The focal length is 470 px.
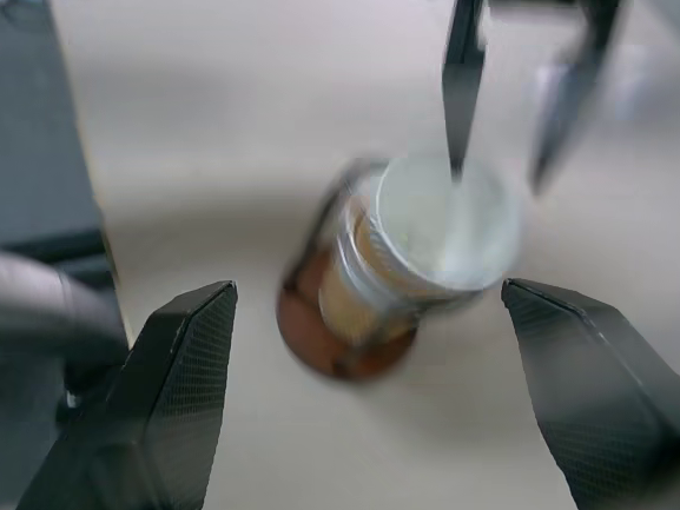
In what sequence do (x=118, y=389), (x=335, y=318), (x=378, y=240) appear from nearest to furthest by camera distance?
(x=118, y=389), (x=378, y=240), (x=335, y=318)

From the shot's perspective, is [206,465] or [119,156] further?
[119,156]

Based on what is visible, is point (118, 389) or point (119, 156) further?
point (119, 156)

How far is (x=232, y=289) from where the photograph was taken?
103 millimetres

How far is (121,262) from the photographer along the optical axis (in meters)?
0.311

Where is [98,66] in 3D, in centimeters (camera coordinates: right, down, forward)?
(-20.1, -15.7, 37.7)

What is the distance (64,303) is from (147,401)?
0.522m

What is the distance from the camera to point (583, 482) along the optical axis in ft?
0.242

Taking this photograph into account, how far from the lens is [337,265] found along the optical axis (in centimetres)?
26.7

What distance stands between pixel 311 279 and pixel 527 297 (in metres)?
0.247

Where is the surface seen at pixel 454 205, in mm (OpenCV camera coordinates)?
(58, -25, 239)

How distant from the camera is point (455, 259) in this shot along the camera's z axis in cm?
22.8

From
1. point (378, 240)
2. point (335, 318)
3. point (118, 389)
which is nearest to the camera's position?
point (118, 389)

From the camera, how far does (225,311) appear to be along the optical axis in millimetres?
97

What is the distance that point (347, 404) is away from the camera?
309mm

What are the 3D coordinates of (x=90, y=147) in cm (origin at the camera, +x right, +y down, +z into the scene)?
(-18.8, -8.1, 34.2)

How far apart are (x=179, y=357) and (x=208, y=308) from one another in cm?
1.6

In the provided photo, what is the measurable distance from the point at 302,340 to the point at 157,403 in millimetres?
257

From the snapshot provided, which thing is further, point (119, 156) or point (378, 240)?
point (119, 156)

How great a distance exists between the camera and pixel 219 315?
9.2 cm

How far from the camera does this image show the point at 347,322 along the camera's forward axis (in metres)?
0.287

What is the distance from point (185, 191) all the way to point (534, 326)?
30.4cm

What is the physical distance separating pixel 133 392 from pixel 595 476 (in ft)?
0.225
